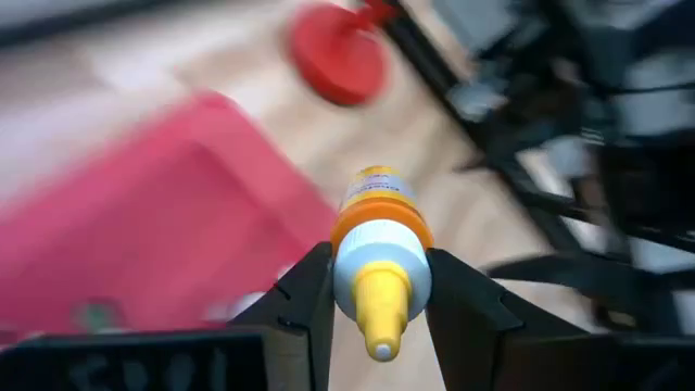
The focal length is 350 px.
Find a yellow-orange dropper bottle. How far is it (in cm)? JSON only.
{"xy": [380, 235], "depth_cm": 9.0}
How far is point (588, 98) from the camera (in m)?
0.212
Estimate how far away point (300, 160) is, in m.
0.392
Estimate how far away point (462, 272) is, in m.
0.086
